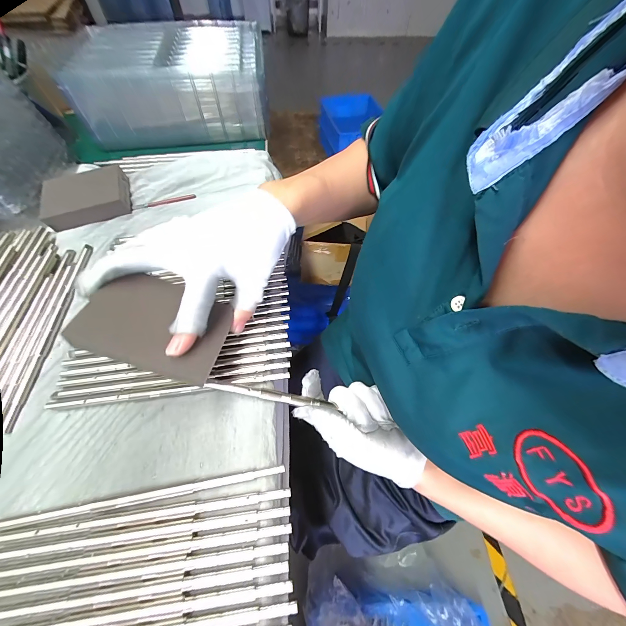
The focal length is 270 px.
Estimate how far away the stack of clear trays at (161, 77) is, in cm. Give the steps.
Endpoints: (55, 81), (264, 69)
Actual size ≈ 37.0 cm
Size in the image = √((264 - 55)² + (81 - 69)²) = 209 px
Depth = focal length · actual size / size in the image = 270 · 37.0 / 209 = 47.8 cm
